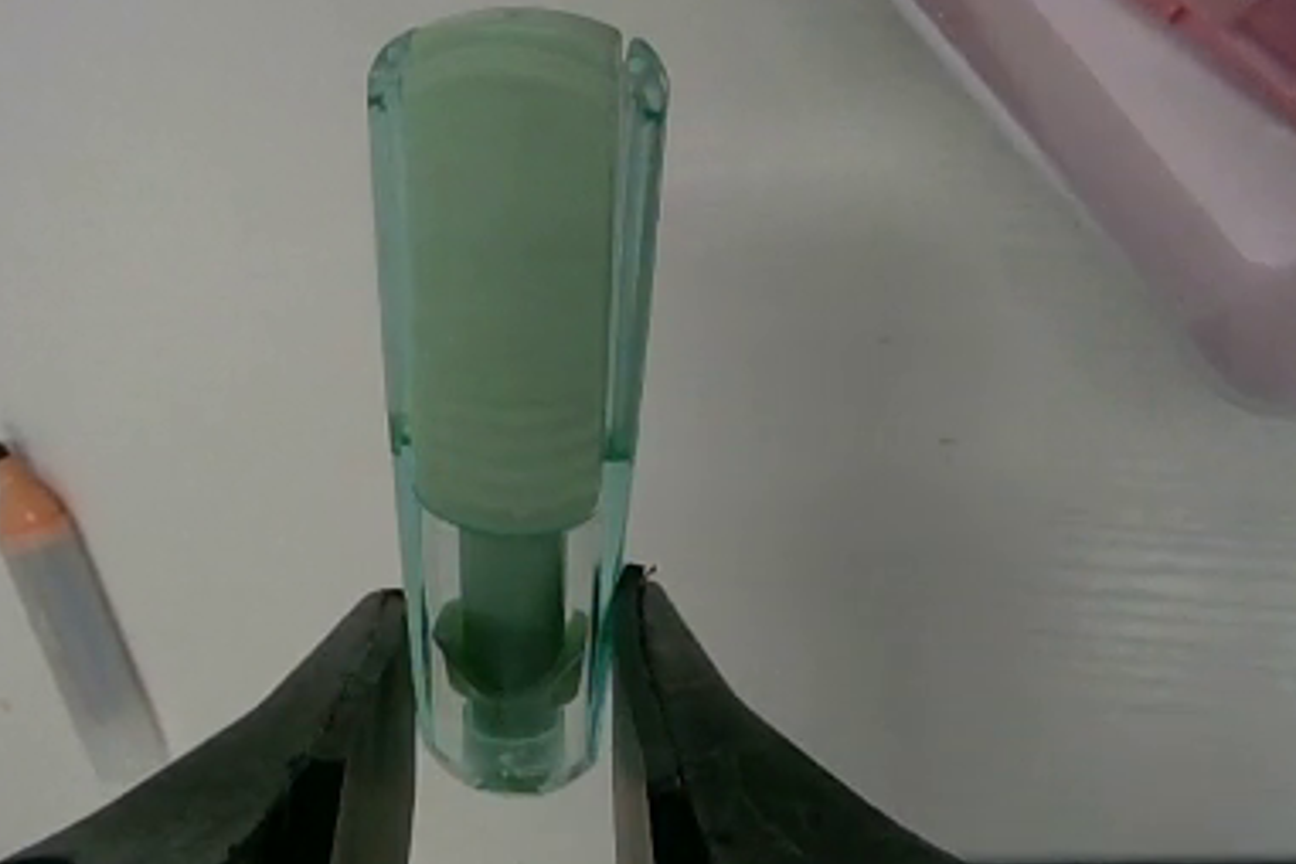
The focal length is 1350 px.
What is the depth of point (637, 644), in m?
0.12
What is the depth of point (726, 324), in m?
0.27
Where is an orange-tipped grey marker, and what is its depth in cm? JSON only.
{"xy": [39, 542], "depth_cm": 37.2}
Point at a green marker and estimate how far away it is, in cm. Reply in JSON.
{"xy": [515, 120], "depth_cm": 11.9}
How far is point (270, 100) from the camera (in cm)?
30.3
